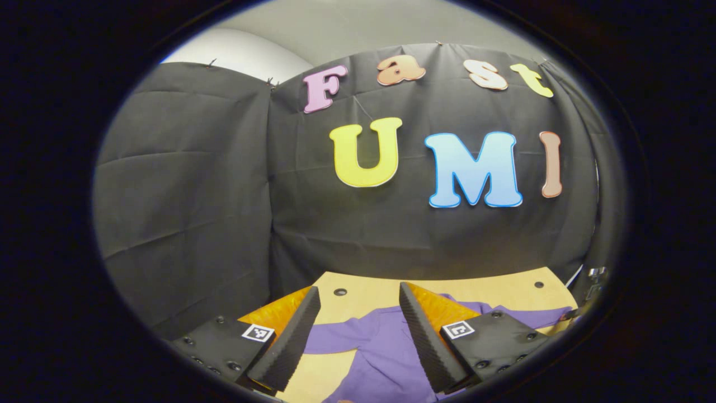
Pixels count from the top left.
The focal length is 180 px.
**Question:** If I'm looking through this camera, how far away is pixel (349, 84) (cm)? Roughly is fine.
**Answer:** 81 cm.

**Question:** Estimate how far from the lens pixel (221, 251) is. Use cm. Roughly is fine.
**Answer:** 79 cm.

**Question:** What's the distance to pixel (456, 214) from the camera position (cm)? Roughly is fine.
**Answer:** 64 cm.

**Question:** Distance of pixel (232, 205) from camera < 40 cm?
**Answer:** No.

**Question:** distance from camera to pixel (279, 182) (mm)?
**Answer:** 1104 mm.

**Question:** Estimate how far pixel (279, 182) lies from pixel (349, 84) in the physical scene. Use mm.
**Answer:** 832 mm.

